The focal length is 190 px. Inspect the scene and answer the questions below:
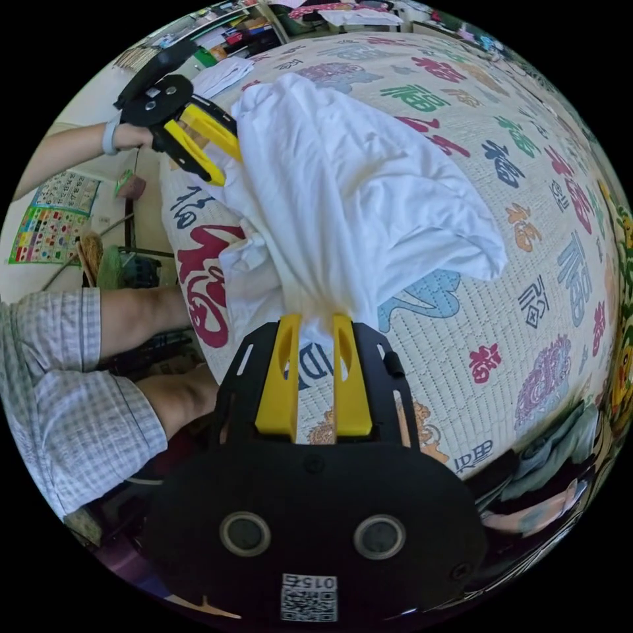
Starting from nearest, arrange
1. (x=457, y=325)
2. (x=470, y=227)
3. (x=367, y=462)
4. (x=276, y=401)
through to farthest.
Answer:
(x=367, y=462), (x=276, y=401), (x=470, y=227), (x=457, y=325)

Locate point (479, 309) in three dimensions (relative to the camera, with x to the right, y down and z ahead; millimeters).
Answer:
(177, -14, 159)

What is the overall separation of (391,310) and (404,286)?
29 millimetres

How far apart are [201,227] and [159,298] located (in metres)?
0.258

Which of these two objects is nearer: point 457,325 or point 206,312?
point 457,325

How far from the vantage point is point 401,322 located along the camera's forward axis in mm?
180

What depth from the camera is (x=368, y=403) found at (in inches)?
2.64

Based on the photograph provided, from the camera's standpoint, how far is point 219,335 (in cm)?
23.3

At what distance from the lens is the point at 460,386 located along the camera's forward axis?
0.171m

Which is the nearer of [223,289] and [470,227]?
[470,227]

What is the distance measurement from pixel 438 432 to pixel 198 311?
1.198ft

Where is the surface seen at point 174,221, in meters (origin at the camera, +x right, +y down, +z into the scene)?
(-0.249, -0.175, 0.238)

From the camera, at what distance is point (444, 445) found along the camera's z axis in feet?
0.591

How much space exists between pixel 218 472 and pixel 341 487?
36mm

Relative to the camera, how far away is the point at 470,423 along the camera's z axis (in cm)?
17.0

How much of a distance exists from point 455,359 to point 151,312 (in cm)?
55.9

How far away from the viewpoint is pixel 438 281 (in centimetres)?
16.7

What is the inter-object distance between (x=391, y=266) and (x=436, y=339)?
0.091 metres

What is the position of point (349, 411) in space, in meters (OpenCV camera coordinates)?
(0.012, 0.033, 0.064)

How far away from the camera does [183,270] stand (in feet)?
0.781

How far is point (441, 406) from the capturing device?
177 millimetres

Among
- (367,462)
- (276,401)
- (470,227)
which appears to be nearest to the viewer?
(367,462)

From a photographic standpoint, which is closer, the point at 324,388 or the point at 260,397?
the point at 260,397
